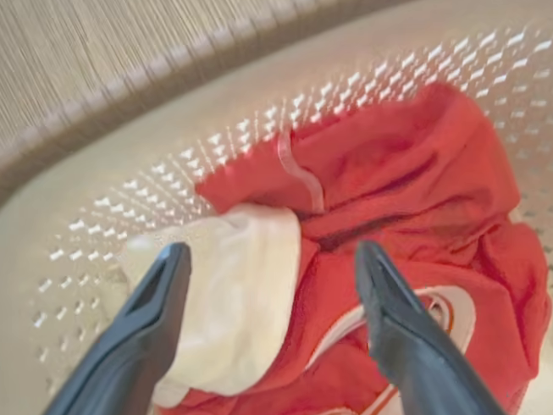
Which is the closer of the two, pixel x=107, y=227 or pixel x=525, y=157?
Pixel x=107, y=227, by the look of it.
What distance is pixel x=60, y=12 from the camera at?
Roughly 28.1 cm from the viewpoint.
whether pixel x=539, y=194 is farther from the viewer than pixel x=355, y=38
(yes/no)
yes
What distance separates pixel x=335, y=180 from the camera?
It's roughly 20.4 cm from the lens.
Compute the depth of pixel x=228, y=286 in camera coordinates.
Approximately 19.9 cm.
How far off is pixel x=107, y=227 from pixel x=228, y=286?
It comes to 6.1 cm.
